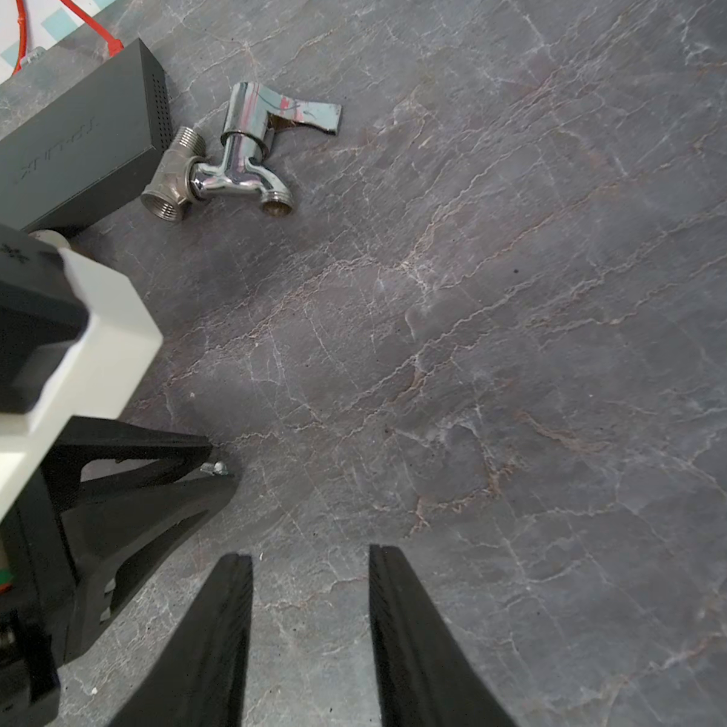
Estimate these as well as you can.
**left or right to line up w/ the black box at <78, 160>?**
left

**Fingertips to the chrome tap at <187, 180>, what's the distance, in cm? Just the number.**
21.9

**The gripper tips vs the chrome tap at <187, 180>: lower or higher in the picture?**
lower

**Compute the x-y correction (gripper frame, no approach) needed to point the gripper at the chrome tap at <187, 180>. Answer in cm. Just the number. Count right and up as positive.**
-7.5, 6.4

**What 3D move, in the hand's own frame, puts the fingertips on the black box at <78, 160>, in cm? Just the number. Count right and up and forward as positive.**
-16.6, 7.2, 24.8

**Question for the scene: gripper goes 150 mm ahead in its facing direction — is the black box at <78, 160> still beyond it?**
yes

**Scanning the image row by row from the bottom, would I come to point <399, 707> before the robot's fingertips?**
yes

